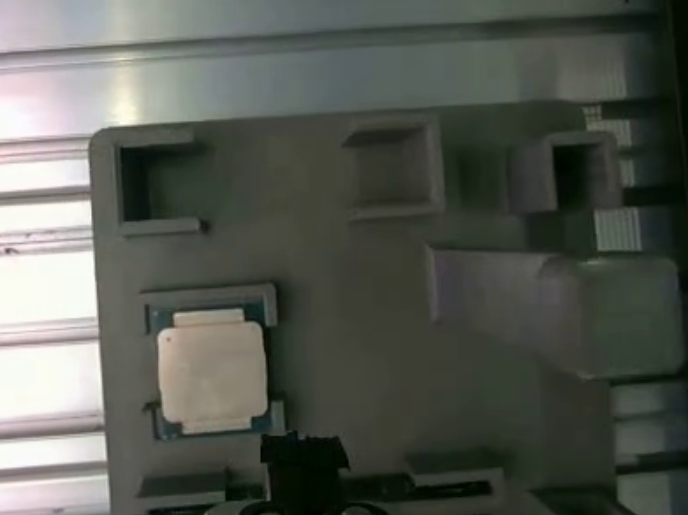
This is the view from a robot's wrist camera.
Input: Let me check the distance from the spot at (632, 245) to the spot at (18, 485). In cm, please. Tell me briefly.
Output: approx 29.0 centimeters
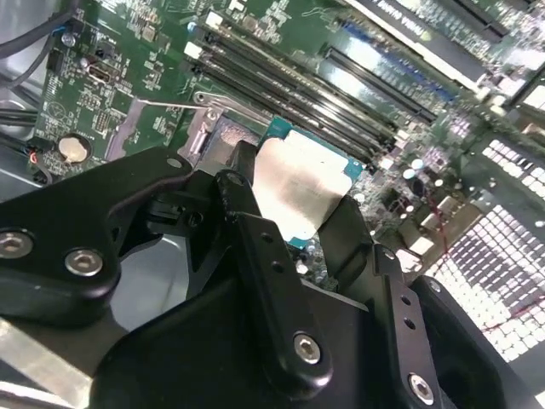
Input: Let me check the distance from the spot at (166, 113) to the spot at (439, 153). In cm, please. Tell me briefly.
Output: approx 20.4 centimeters
